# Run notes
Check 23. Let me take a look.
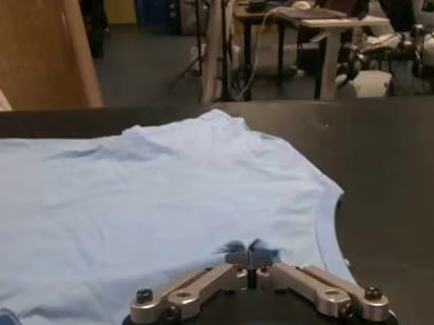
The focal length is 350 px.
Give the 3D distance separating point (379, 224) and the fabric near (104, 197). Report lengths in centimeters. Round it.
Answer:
28 centimetres
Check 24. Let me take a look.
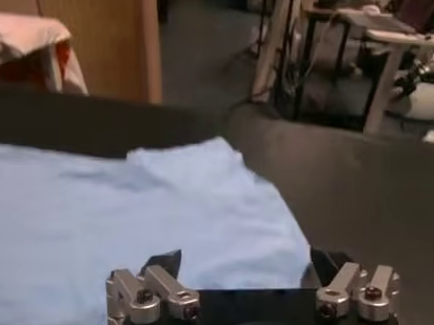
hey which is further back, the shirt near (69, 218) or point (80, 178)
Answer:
Point (80, 178)
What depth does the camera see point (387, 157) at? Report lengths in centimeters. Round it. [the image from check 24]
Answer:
57 centimetres
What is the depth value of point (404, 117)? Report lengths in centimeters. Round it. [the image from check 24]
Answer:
265 centimetres
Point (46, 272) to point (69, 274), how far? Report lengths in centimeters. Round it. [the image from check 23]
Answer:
2 centimetres
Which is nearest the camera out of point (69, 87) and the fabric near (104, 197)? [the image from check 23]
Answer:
The fabric near (104, 197)
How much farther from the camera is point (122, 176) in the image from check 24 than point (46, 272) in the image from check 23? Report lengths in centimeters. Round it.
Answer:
21 centimetres
